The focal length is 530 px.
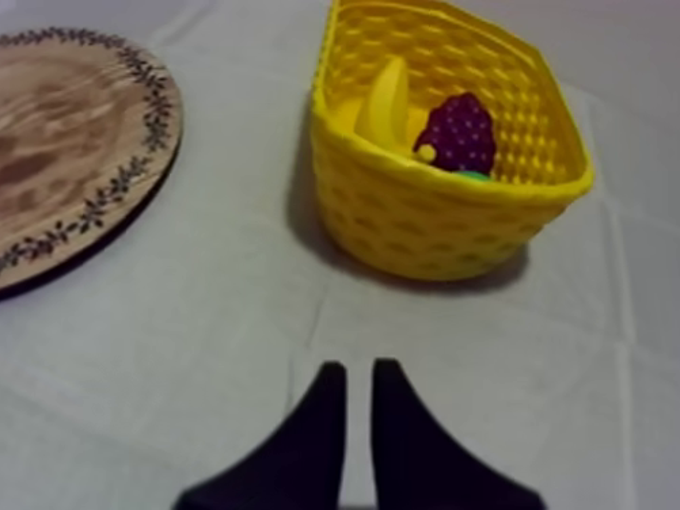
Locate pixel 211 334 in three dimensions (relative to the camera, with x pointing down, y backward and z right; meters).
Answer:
(0.044, -0.284, -0.071)

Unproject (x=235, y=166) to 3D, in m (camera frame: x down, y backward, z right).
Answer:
(-0.063, -0.367, -0.074)

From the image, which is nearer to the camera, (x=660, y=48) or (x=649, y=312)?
(x=649, y=312)

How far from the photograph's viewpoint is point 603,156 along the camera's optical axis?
489mm

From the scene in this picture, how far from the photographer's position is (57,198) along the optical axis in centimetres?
31.1

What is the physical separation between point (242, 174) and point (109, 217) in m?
0.100

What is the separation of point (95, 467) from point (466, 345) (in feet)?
0.730

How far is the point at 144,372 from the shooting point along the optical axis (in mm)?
261

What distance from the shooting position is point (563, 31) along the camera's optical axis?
0.533m

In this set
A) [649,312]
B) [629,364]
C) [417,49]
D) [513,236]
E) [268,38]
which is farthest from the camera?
[268,38]

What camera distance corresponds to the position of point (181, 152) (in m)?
0.365

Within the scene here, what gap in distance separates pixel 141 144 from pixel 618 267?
380mm

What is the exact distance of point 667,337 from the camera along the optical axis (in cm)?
35.4

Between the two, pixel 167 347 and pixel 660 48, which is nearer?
pixel 167 347

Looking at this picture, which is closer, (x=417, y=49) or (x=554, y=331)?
(x=554, y=331)

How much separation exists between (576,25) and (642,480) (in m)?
0.491

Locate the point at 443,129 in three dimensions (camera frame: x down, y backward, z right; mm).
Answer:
(-92, -374, 75)

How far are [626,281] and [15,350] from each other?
43.3 cm

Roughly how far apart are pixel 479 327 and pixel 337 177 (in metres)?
0.133

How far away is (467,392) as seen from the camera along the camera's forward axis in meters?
0.293

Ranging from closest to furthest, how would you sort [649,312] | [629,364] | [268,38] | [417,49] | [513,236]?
[513,236], [629,364], [649,312], [417,49], [268,38]

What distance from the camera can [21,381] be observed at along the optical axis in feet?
0.785

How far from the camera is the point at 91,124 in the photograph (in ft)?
1.188
